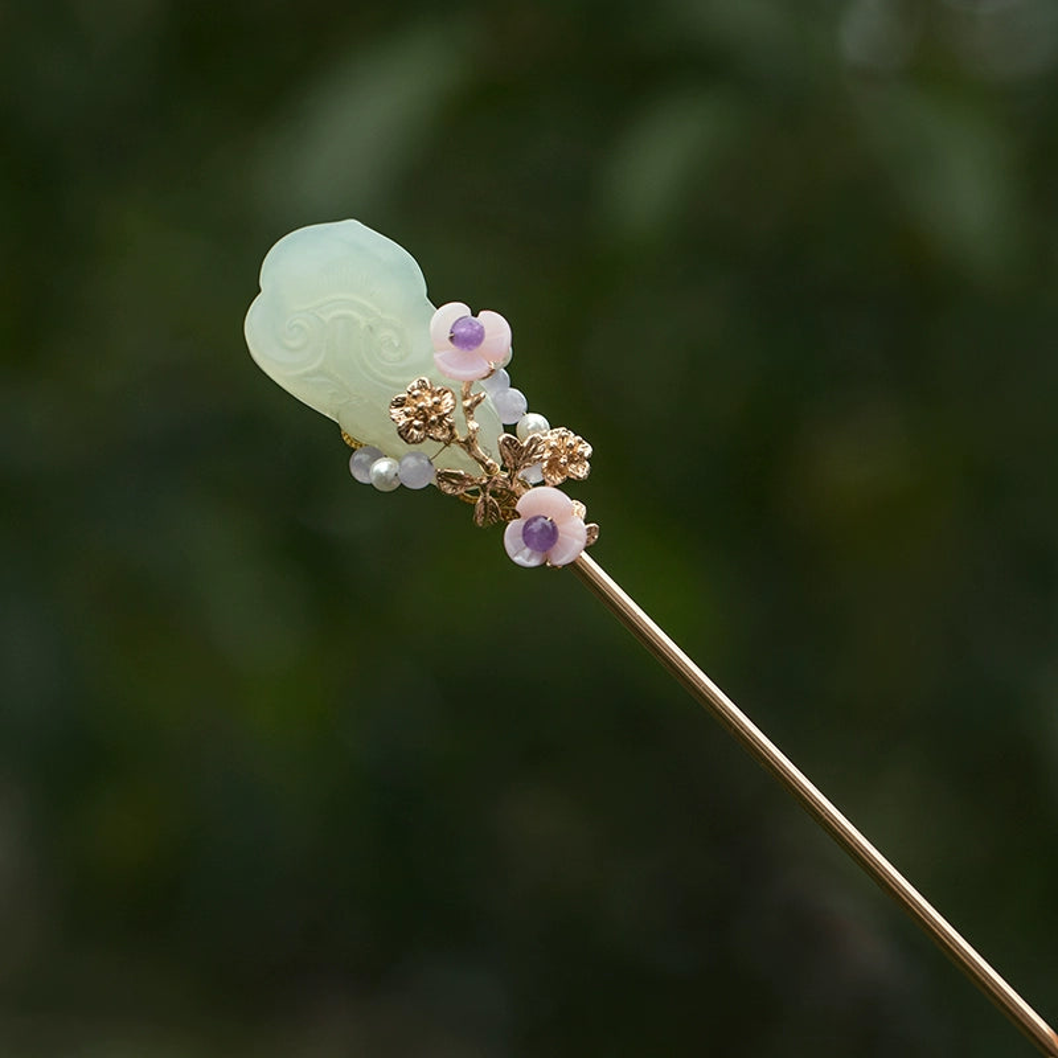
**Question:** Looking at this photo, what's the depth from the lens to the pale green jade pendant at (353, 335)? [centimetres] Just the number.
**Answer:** 30.9

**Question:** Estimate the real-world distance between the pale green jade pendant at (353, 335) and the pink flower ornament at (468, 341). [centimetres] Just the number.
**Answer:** 1.6

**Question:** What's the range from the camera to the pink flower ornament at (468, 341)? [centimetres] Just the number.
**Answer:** 30.5

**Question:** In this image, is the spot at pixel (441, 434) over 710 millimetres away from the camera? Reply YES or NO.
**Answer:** NO.

